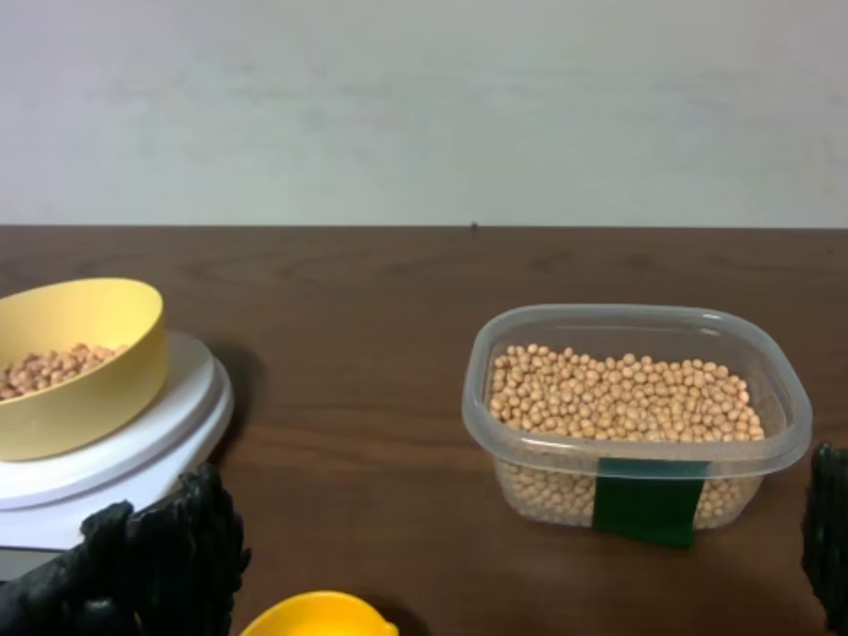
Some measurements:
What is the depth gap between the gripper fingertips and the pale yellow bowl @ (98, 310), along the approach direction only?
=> 23.8 centimeters
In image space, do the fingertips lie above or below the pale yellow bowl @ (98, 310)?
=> Below
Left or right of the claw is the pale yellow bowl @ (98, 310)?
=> Left
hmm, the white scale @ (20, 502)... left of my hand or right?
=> Left
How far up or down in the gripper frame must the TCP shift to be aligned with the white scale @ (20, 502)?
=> 12.4 centimeters down
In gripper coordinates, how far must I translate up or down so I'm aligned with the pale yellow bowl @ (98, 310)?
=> 6.8 centimeters down
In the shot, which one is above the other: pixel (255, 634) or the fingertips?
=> The fingertips
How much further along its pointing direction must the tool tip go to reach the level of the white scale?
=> 13.7 centimeters
